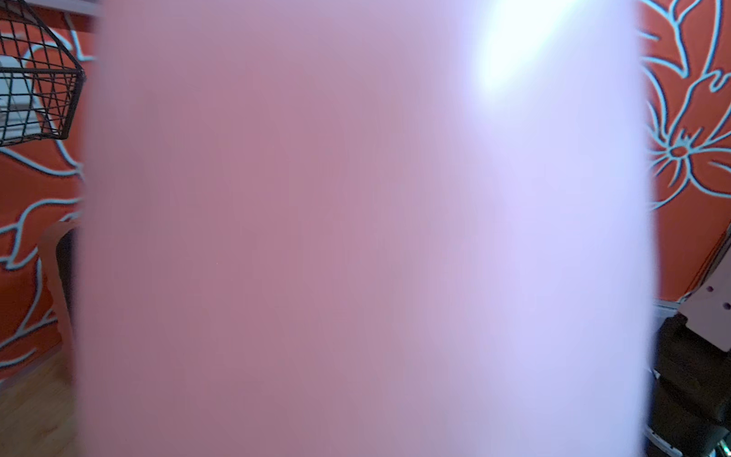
**Question:** the depth at the surface at 125,1 (cm)? No need to be exact.
**Answer:** Roughly 7 cm

**Question:** how far the surface at 717,4 from the surface at 20,353
Answer in cm. No need to be exact.
**Answer:** Roughly 106 cm

**Question:** In terms of depth, which comes first from the camera: the surface at 20,353 or the surface at 265,456?
**Answer:** The surface at 265,456

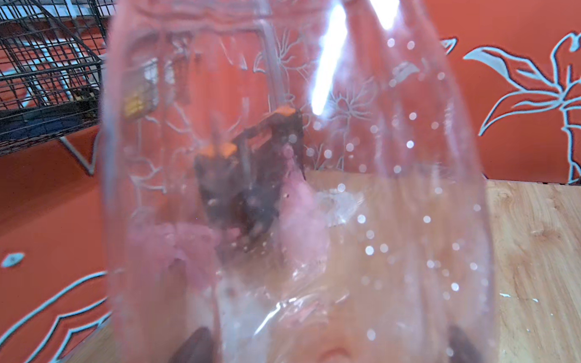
**Question:** the depth at the surface at 488,316 (cm)? No need to be exact.
**Answer:** Roughly 31 cm

**Question:** how far the surface at 446,323 from the surface at 504,48
Answer in cm. No need to be exact.
**Answer:** Roughly 51 cm

**Question:** In terms of depth, which comes first from the camera: the surface at 532,302 or the surface at 501,228?
**Answer:** The surface at 532,302

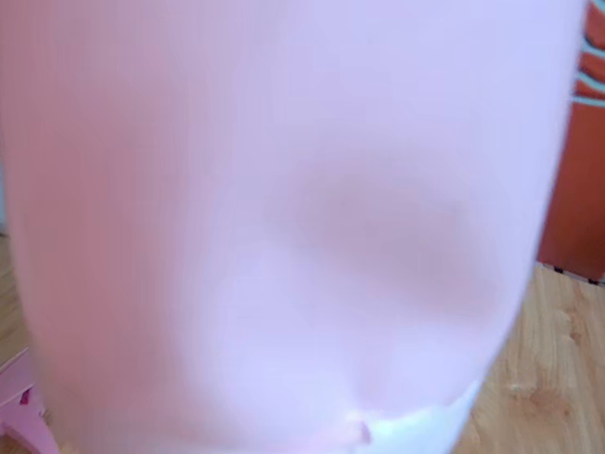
**Question:** the depth at the surface at 585,157 (cm)? No need to be exact.
**Answer:** Roughly 56 cm

**Question:** how far the surface at 568,348 from the surface at 598,187
Answer in cm. No need to be exact.
**Answer:** Roughly 20 cm

**Question:** In terms of depth, which comes first from the camera: the surface at 568,348 or the surface at 598,187?
**Answer:** The surface at 568,348

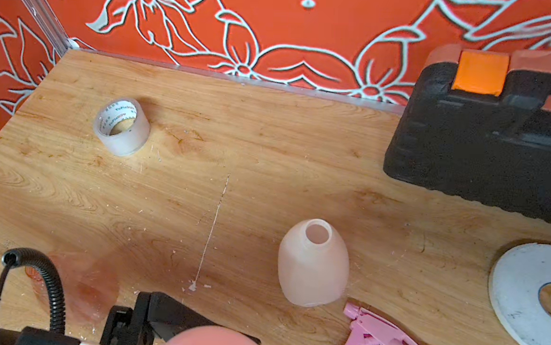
**Question:** the depth at the surface at 109,119 (cm)? No need to be exact.
**Answer:** Roughly 55 cm

**Question:** how far the surface at 473,30 from the surface at 441,35
Answer in cm. No need to be exact.
**Answer:** Roughly 3 cm

**Question:** In terms of depth, which comes first from the camera: the surface at 473,30 or the surface at 461,309?
**Answer:** The surface at 461,309

